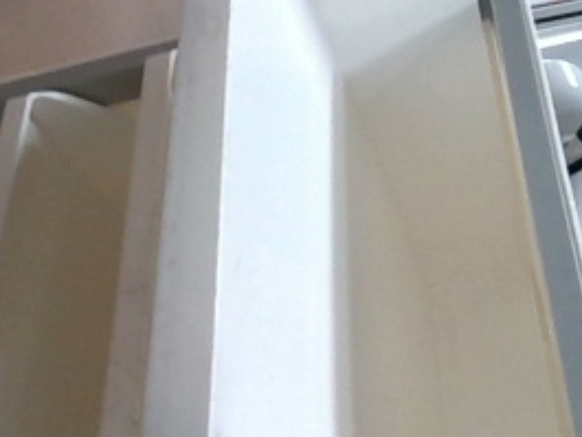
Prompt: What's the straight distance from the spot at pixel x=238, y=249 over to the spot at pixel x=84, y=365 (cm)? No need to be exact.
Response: 11

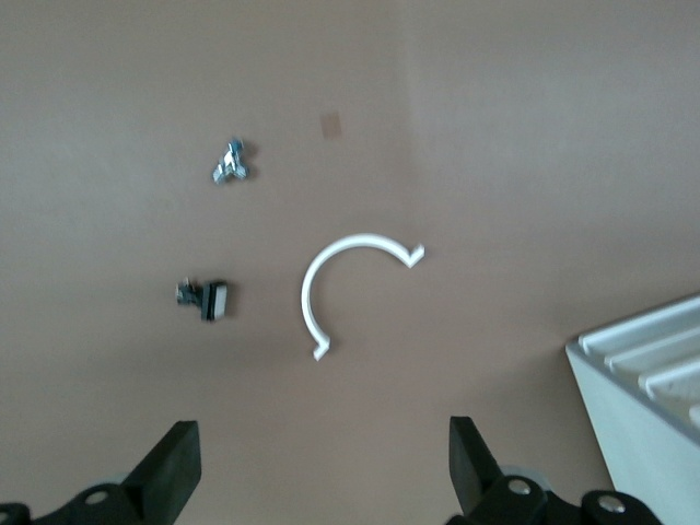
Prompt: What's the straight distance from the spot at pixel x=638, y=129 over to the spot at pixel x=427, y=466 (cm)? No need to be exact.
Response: 52

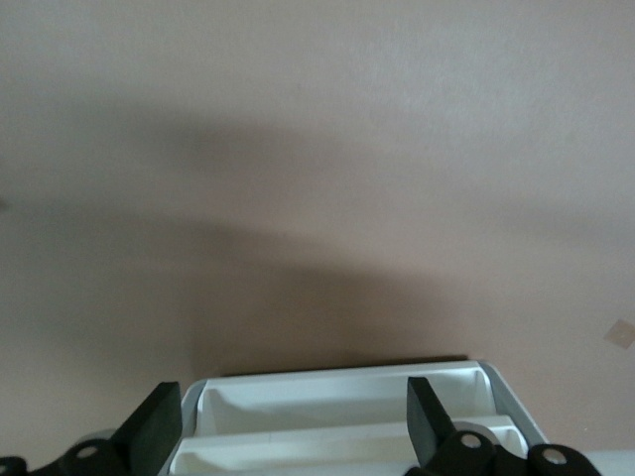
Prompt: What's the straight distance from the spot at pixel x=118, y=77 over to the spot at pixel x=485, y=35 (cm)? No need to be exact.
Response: 26

